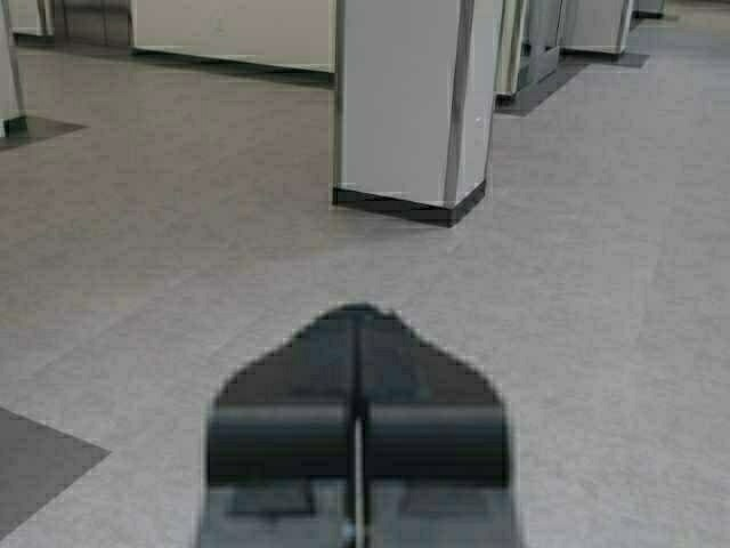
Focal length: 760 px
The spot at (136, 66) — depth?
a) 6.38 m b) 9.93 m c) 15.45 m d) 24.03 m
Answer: a
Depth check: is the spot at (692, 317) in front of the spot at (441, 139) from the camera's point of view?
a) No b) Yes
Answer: b
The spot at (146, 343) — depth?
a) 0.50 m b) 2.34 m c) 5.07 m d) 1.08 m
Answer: b
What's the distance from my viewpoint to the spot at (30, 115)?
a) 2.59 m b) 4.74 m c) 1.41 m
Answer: b
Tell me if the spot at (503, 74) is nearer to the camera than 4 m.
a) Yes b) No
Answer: b
